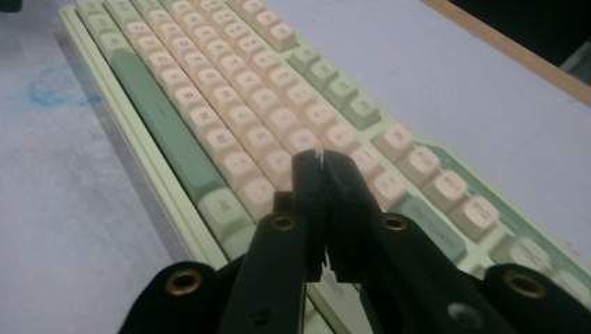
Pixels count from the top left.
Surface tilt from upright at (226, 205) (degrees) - 88 deg
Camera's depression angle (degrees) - 53 deg
